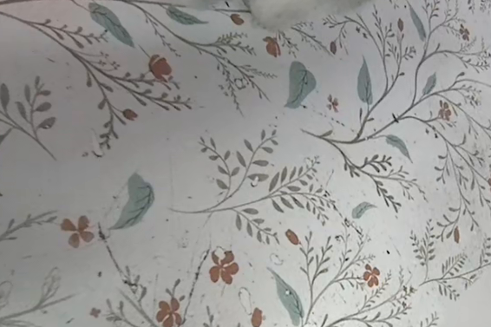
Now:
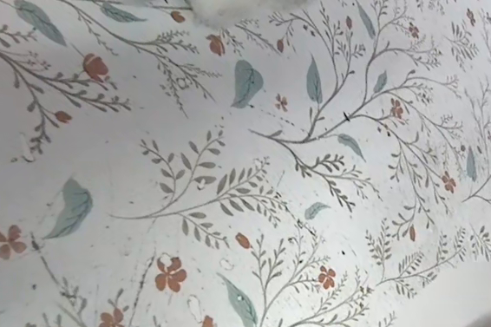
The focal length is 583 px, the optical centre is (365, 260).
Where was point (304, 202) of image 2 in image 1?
[351, 201]
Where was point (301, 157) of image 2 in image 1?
[350, 157]
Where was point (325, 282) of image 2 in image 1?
[370, 280]
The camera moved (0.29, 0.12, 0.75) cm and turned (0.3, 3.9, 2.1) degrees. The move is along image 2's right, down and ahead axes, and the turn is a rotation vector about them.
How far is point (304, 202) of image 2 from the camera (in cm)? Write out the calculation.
In image 1: (351, 201)
Lens distortion: small
Corrected for the turn = (351, 201) rotated by (-0.3, -3.9, -2.1) degrees = (309, 205)
Shift in x = 309 − 304 = 5 px, too small to triangulate
Estimated depth ≈ 35.6 cm
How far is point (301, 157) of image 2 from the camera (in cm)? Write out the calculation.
In image 1: (350, 157)
Lens distortion: small, but non-square pixels can throw off triangulation
Estimated depth ≈ 36.3 cm
